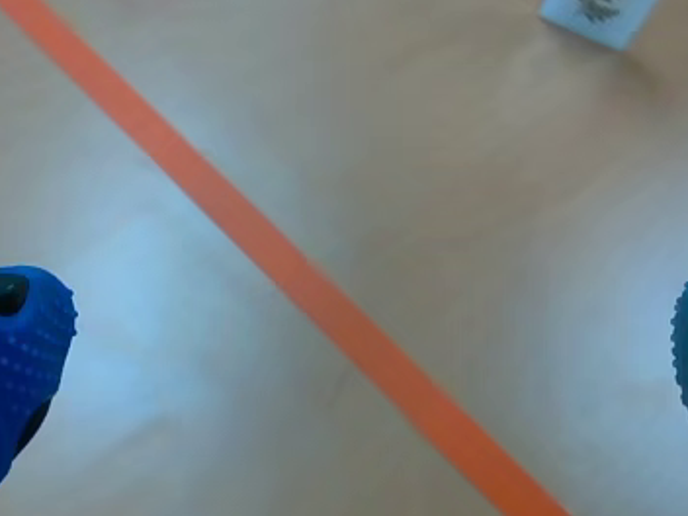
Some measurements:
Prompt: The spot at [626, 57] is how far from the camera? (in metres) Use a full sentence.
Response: The spot at [626, 57] lies at roughly 0.47 metres from the camera.

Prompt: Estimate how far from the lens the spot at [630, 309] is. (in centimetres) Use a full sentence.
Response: The spot at [630, 309] lies at roughly 35 centimetres from the camera.

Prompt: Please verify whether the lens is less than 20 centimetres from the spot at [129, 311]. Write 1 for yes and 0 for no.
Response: 0

